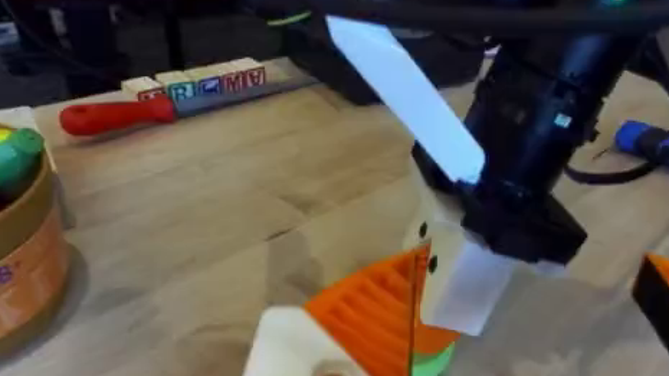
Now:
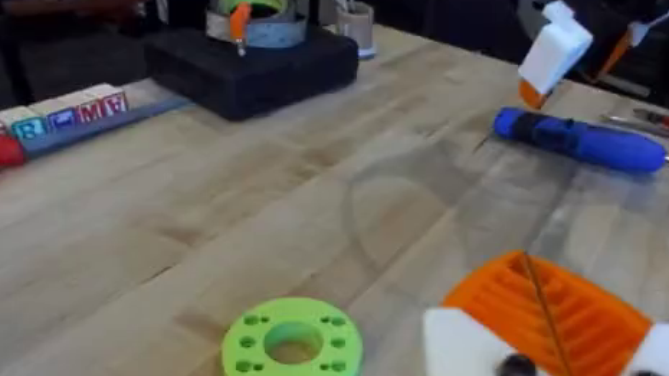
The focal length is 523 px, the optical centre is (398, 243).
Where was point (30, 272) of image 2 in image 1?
[170, 218]
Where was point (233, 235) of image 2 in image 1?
[346, 210]
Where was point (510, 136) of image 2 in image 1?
[632, 149]
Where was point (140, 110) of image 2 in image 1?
[275, 85]
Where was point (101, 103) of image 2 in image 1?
[243, 74]
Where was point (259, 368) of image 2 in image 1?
hidden
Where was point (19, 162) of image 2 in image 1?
[170, 119]
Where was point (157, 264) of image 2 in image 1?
[276, 227]
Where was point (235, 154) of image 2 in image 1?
[355, 136]
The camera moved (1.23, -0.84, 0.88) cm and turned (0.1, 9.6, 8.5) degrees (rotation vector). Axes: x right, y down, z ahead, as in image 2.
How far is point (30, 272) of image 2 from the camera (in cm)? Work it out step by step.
Same point in image 1: (170, 218)
Lens distortion: small
Without the rotation = (170, 218) rotated by (-0.1, -9.6, -8.5) degrees = (55, 261)
Shift in x = 55 − 30 = 25 px
Pixels from centre = 55 − 398 = -343 px
Depth = (focal length × move right − pixels from centre × move ahead) / shift = (523 × 1.23 − (-343) × 0.88) / 25 = (643.29 − (-301.84)) / 25 = 945.13 / 25 = 37.8 cm
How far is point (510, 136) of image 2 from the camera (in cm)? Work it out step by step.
Same point in image 1: (632, 149)
Lens distortion: small
Without the rotation = (632, 149) rotated by (-0.1, -9.6, -8.5) degrees = (518, 130)
Shift in x = 518 − 510 = 8 px, too small to triangulate
Estimated depth ≈ 66.3 cm
